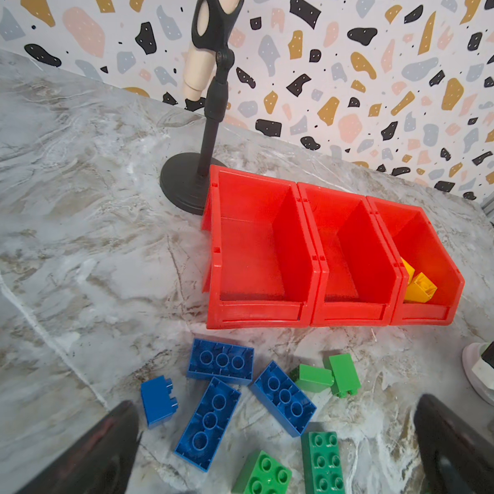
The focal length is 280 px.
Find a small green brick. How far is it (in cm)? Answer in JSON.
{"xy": [346, 386], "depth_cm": 32.1}
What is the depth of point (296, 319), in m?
0.326
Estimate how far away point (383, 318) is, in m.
0.371
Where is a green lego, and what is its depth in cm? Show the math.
Location: (321, 444)
Edges: (303, 464), (340, 462)
Size in pixels = sqrt((340 - 303)**2 + (464 - 462)**2) = 37 px
True size ~ 3.6 cm
Depth = focal length * true size / size in pixels = 280 * 3.6 / 37 = 27.2 cm
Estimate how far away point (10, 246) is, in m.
0.289
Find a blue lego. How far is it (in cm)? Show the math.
Location: (273, 388)
Edges: (270, 412), (298, 387)
Size in pixels = sqrt((298 - 270)**2 + (412 - 387)**2) = 38 px
True size ~ 3.8 cm
Depth = focal length * true size / size in pixels = 280 * 3.8 / 38 = 28.0 cm
